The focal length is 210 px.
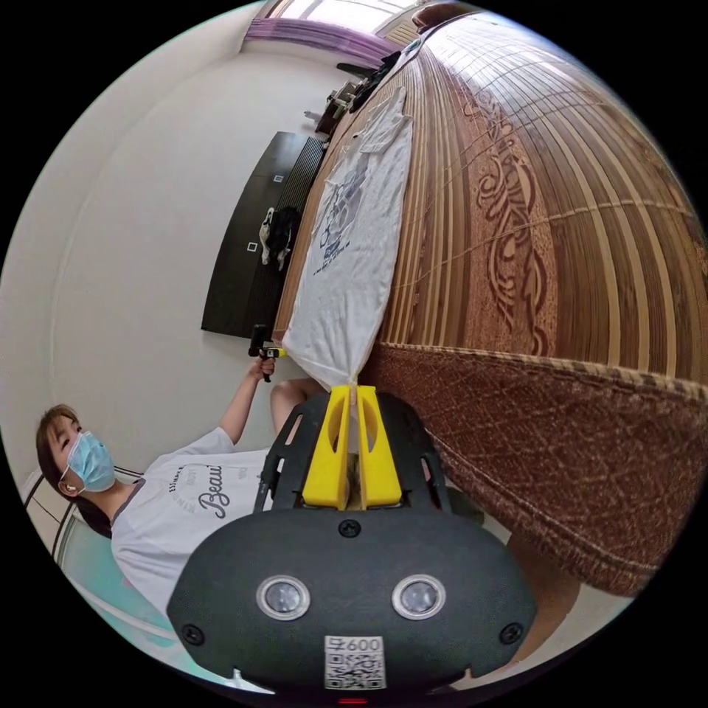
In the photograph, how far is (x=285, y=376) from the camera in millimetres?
1637
